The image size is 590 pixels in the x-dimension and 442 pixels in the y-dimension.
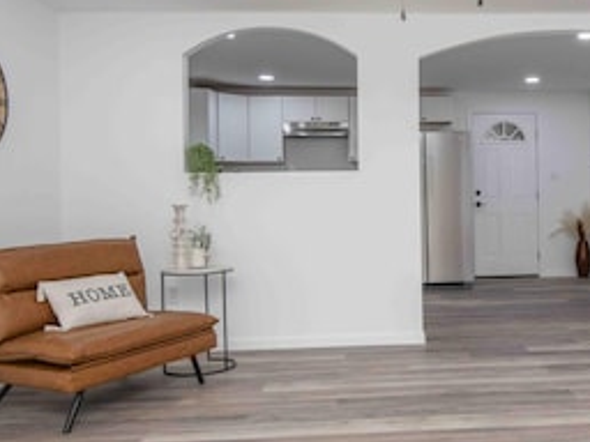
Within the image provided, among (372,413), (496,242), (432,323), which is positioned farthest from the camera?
(496,242)

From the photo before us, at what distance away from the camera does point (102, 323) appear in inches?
145

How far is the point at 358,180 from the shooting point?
458cm

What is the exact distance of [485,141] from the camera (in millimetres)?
7822

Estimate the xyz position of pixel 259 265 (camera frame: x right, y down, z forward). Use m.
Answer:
(-0.20, 0.31, 4.70)

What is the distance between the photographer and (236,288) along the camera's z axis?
4.71 meters

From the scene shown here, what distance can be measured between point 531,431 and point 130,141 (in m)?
3.31

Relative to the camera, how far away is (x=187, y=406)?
3.57 metres

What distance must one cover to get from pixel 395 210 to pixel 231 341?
1.49 m

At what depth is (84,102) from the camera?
4768 millimetres

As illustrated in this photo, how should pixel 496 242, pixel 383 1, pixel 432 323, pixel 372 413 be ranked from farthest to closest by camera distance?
1. pixel 496 242
2. pixel 432 323
3. pixel 383 1
4. pixel 372 413

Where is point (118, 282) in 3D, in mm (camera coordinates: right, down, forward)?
(-942, 340, 3940)

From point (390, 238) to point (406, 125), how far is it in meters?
0.83

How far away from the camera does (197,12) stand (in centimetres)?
462

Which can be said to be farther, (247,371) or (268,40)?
(268,40)

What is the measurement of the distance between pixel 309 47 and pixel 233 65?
1.21 meters

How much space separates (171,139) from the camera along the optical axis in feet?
15.4

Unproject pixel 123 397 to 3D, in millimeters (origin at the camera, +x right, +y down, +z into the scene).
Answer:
(-889, 972, 3847)

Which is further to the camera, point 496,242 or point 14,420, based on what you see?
point 496,242

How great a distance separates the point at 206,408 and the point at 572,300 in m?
4.13

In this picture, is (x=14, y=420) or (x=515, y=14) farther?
(x=515, y=14)

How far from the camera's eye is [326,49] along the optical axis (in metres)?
5.83

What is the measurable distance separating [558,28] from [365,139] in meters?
1.63
